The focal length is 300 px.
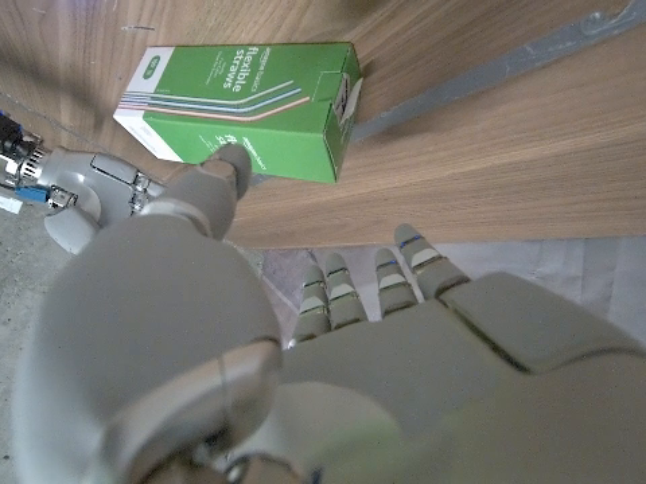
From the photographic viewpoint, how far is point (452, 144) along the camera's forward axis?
0.286 metres

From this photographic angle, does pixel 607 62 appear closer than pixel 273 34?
Yes

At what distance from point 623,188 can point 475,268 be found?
18.5 cm

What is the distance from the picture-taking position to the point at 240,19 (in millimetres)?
226

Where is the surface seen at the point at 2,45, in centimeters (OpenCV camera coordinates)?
(-37.4, -21.1, 33.2)

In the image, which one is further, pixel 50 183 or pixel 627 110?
pixel 50 183

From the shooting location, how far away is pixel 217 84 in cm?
23.6

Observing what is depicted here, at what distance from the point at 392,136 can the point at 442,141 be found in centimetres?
4.5

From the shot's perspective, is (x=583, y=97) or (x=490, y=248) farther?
(x=490, y=248)

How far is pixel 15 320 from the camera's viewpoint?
1.949 ft

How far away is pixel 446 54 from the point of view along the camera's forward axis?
8.31 inches

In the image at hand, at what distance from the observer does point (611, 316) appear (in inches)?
12.68

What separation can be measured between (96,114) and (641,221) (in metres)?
0.669

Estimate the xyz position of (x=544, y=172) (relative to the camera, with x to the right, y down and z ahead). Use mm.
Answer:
(202, -58, 289)

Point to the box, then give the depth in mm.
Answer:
(252,100), 222 mm

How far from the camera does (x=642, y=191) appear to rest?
10.95 inches

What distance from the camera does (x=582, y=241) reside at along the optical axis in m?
0.373

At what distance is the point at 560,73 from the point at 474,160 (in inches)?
3.89
